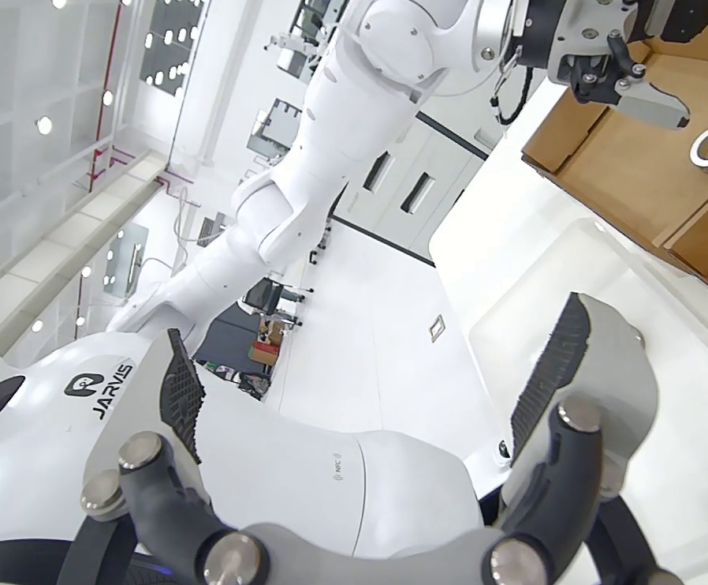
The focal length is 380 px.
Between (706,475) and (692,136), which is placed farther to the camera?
(692,136)

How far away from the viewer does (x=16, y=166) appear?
4.724 metres

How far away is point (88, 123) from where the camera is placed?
565.5 centimetres

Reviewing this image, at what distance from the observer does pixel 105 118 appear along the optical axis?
592.5cm

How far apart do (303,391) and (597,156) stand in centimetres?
411.7

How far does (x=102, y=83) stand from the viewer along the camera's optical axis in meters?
5.573

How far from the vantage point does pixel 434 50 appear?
1.070 feet

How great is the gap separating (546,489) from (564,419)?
0.014 m

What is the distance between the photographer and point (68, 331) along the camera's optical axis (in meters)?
6.108

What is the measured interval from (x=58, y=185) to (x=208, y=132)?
2190 millimetres

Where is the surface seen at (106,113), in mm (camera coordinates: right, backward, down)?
(-3760, -5898, -2693)

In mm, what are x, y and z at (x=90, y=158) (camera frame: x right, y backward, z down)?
(-4047, -5959, -2033)

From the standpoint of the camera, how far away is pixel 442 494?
500mm

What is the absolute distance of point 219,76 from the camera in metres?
5.709

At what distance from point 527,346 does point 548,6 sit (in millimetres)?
387

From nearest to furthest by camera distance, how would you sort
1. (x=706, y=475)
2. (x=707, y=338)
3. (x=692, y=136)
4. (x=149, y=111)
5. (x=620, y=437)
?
(x=620, y=437) < (x=706, y=475) < (x=707, y=338) < (x=692, y=136) < (x=149, y=111)

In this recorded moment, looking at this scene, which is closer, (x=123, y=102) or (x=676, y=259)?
(x=676, y=259)

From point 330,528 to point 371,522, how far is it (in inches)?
2.15

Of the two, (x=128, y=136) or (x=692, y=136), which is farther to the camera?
(x=128, y=136)

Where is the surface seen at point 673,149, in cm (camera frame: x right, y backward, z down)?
(37.2, -41.0, -16.9)

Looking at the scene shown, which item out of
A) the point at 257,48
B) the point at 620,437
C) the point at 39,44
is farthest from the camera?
the point at 257,48

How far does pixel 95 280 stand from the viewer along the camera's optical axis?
243.87 inches

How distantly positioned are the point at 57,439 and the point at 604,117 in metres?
0.772
